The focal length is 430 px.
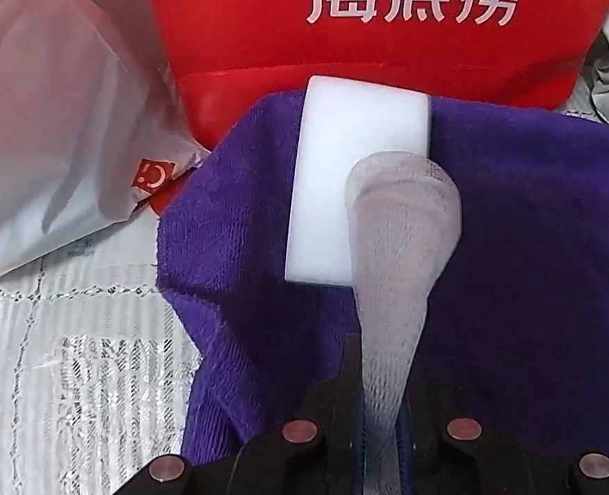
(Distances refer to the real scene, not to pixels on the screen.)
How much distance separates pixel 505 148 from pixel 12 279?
27.6 centimetres

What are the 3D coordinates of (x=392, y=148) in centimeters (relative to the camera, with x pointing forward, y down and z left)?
(15.4, -3.7, -3.2)

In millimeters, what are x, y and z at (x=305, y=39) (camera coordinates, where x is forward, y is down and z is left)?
(174, -92, 2)

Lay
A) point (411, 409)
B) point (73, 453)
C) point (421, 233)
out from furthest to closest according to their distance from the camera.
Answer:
point (73, 453) → point (421, 233) → point (411, 409)

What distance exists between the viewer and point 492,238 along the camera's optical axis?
19.3cm

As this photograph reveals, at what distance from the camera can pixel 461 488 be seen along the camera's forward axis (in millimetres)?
64

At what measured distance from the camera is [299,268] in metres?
0.151

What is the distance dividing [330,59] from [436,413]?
159mm

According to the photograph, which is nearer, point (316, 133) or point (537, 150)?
point (316, 133)

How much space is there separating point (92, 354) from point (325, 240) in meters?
0.122

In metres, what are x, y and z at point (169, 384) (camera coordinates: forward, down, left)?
(0.170, 0.058, 0.059)

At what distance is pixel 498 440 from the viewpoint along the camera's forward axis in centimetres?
7.0

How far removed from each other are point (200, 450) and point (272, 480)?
6.4 centimetres

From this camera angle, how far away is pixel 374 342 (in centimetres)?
9.6

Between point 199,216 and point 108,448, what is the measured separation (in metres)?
0.107

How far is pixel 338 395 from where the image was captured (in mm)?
90

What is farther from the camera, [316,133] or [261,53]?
[261,53]

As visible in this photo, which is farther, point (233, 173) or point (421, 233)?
point (233, 173)

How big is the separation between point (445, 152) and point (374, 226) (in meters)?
0.114

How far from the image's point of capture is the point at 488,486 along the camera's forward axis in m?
0.060

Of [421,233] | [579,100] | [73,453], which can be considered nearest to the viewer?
[421,233]

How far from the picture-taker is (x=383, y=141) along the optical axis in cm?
15.4

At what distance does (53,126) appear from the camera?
0.496 feet
